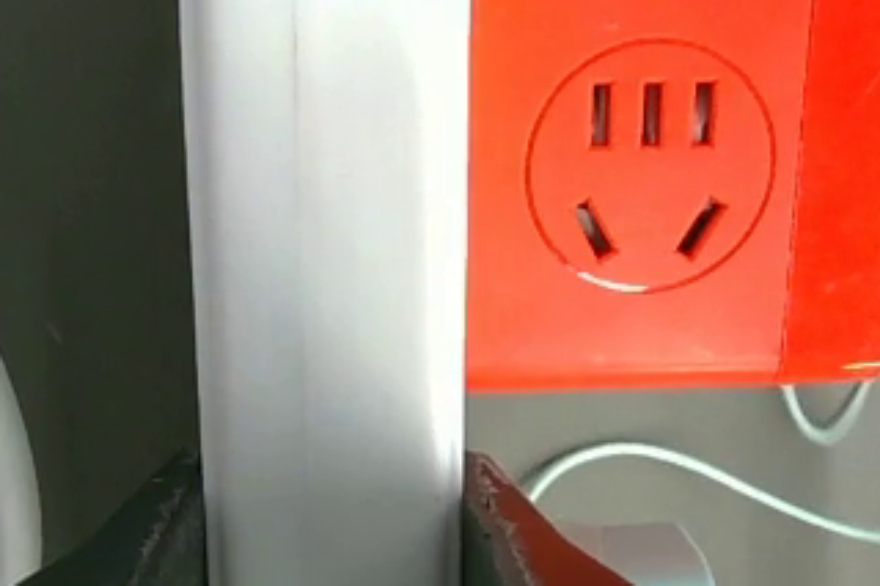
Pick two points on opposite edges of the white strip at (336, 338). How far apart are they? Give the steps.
True size ≈ 2.8 cm
Edges: (199, 338), (463, 338)
Apparent size = 463 - 199 = 264 px
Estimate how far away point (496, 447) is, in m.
0.259
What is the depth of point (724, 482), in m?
0.356
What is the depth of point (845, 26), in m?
0.128
